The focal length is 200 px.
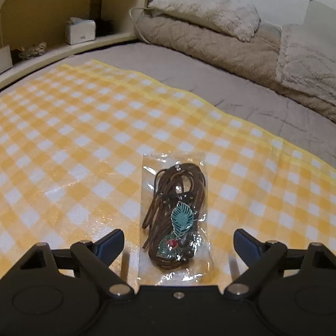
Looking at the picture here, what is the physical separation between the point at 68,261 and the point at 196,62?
0.614m

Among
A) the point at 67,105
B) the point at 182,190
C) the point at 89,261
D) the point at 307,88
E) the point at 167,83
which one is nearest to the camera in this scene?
the point at 89,261

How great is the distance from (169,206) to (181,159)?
0.079 meters

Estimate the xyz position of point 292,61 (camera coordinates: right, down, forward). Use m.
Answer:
(0.355, -0.320, 0.447)

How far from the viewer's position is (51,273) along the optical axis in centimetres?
5.6

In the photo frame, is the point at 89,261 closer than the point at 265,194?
Yes

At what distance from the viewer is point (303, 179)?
24.4cm

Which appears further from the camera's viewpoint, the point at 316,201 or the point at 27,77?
the point at 27,77

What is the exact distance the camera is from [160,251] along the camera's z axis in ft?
0.529

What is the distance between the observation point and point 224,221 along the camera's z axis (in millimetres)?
196

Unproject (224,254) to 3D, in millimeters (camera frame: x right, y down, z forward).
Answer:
(53, 80, 170)

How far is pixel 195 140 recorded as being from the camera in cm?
28.4

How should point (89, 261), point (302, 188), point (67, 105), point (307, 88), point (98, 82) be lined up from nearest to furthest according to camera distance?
point (89, 261), point (302, 188), point (67, 105), point (98, 82), point (307, 88)

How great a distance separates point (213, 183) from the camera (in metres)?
0.232

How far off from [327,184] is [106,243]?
12.18 inches

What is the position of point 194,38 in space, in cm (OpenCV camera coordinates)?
(7.8, -41.5, 54.6)

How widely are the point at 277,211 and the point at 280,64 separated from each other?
1.581 ft

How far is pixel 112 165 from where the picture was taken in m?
0.235

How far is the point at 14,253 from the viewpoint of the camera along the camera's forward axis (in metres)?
0.139

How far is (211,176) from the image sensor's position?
0.783 feet

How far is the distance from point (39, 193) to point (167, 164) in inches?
6.15

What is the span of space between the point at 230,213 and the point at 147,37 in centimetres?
68.8

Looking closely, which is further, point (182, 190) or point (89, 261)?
point (182, 190)
